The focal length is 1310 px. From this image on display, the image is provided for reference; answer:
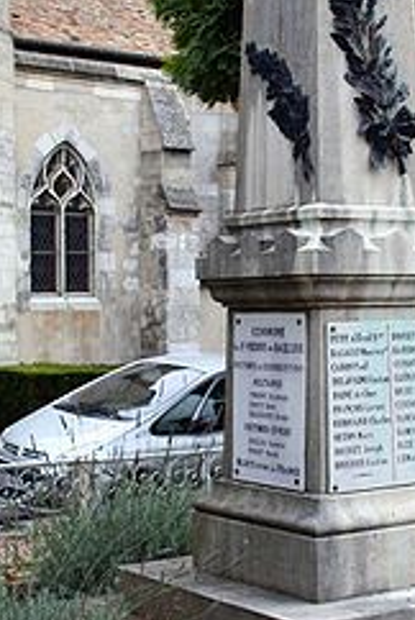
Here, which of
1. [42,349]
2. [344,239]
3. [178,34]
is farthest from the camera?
[42,349]

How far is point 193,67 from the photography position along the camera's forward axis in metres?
13.3

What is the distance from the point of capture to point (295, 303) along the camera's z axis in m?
6.08

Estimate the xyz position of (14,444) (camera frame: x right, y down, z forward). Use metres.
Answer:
(-1.82, 1.27, 12.52)

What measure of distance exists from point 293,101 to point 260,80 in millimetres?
327

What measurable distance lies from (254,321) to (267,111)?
3.40ft

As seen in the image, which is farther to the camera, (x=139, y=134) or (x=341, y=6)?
(x=139, y=134)

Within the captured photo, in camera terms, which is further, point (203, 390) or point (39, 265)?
point (39, 265)

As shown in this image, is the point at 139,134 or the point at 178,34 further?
the point at 139,134

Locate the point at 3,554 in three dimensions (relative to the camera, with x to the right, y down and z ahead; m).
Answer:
(-1.38, 1.66, 9.04)

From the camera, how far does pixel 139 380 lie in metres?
13.1

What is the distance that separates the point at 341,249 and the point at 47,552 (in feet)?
9.30

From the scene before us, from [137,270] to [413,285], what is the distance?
16764mm

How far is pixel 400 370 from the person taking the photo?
6261mm

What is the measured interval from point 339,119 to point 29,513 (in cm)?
424

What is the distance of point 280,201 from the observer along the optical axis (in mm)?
6369

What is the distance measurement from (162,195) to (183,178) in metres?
0.52

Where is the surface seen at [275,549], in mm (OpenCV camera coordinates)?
(311, 1091, 6005)

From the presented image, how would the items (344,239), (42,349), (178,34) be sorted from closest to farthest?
(344,239), (178,34), (42,349)

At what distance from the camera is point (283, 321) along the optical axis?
623 centimetres

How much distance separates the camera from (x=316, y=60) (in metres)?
6.18

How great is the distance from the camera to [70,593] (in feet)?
24.2

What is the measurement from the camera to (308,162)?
6.21 meters
